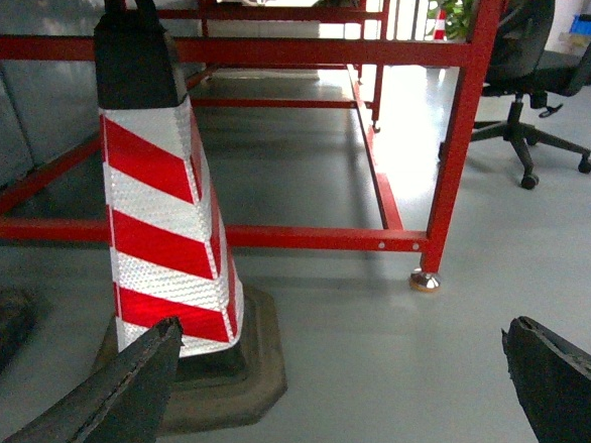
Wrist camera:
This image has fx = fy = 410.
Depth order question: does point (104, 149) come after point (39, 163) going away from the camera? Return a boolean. false
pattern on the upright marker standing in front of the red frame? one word Striped
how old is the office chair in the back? I can't tell its age from a photo.
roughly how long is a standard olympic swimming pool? 50 metres
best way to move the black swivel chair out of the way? Roll it gently on its casters
